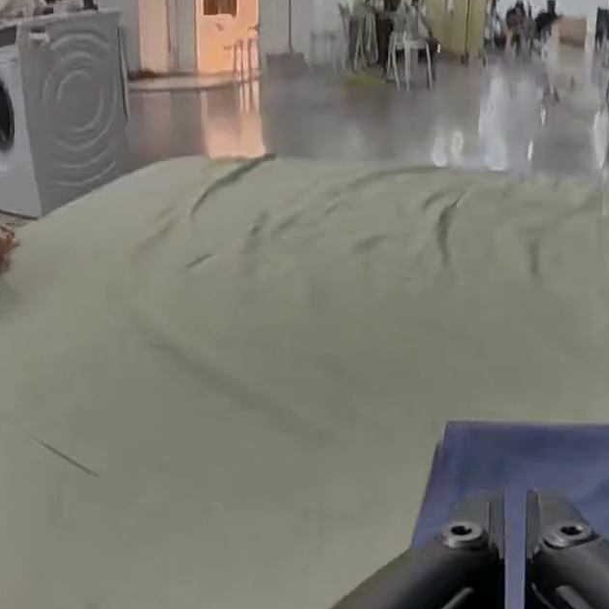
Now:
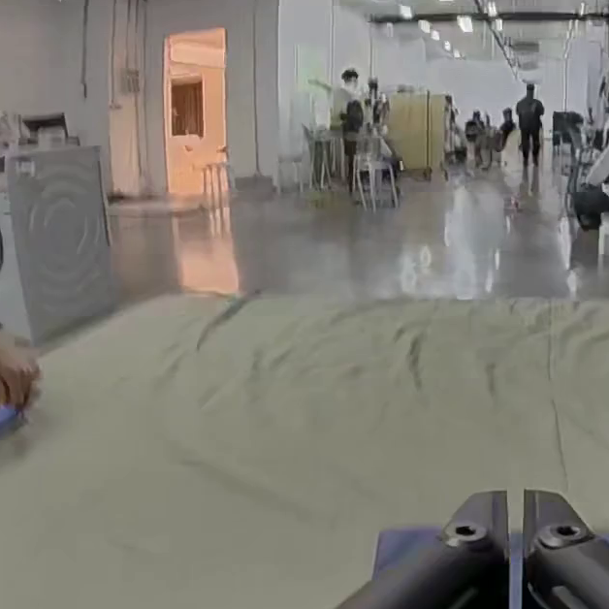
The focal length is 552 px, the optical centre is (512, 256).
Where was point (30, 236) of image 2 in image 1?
[42, 107]
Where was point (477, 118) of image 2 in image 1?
[519, 7]
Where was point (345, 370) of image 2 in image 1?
[360, 239]
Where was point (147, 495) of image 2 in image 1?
[101, 382]
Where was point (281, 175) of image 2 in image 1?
[314, 52]
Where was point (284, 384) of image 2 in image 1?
[286, 252]
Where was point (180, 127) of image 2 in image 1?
[213, 6]
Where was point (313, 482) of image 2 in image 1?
[305, 373]
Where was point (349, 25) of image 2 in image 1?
out of view
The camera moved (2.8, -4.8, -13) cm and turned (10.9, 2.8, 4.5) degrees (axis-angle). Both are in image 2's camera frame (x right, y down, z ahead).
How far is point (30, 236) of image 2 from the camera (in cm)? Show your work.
In image 1: (42, 107)
Lens distortion: too large to triangulate
Depth by eye ≈ 172.2 cm
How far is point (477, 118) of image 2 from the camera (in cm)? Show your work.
In image 1: (519, 7)
Lens distortion: too large to triangulate
Depth by eye ≈ 710.2 cm
